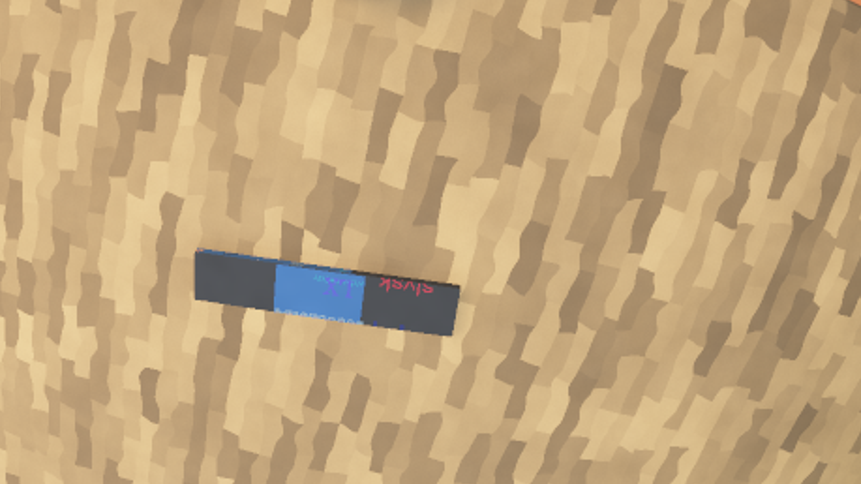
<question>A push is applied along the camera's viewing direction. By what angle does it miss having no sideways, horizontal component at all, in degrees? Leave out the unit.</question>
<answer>19</answer>
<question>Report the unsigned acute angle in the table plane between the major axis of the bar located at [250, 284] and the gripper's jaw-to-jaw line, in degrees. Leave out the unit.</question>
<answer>6</answer>
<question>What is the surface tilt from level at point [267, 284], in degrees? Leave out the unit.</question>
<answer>0</answer>
